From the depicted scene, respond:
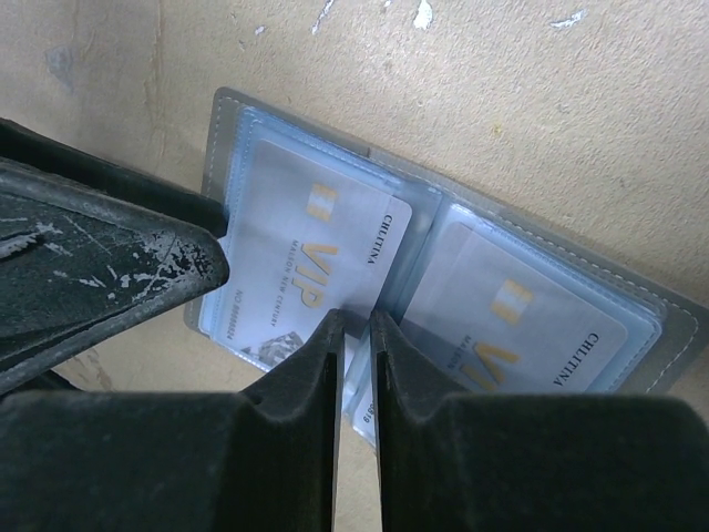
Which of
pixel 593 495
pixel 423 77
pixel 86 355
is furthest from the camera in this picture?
pixel 86 355

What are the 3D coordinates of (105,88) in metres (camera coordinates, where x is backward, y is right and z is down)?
(-0.170, -0.101, -0.073)

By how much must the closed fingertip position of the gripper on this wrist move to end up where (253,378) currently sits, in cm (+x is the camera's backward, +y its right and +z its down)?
(-4.4, -4.7, 3.2)

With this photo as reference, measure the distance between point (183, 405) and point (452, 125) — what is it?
112mm

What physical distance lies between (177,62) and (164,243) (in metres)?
0.096

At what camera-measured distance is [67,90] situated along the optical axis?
0.178 metres

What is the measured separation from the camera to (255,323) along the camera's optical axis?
16.7 centimetres

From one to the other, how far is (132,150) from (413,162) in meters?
0.119

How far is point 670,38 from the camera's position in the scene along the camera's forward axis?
99 millimetres

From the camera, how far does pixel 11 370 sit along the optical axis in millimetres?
82

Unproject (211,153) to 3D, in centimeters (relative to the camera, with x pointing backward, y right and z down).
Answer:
(-16.0, -5.6, -4.4)

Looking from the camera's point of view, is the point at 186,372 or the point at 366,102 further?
the point at 186,372

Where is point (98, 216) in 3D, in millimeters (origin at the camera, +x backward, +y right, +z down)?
(-85, -52, -11)

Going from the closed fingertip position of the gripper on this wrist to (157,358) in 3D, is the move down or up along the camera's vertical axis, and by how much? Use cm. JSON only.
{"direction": "down", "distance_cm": 2.7}

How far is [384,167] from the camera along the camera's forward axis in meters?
0.134

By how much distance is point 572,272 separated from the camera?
0.394 ft

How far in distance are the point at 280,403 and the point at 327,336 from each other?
4.3cm

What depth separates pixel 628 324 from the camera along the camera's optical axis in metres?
0.117

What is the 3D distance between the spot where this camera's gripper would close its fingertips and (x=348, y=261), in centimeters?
2.1

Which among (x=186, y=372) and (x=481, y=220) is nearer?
(x=481, y=220)

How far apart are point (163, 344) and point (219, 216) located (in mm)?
89

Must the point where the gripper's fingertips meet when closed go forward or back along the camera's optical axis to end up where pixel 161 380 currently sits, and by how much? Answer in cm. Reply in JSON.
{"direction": "forward", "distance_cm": 7.1}

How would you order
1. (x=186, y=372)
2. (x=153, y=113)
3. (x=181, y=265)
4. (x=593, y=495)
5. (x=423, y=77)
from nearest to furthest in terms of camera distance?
(x=593, y=495), (x=181, y=265), (x=423, y=77), (x=153, y=113), (x=186, y=372)

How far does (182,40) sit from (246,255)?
78 millimetres

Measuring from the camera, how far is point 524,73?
0.371ft

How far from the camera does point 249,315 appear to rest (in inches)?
6.54

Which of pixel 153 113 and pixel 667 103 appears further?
pixel 153 113
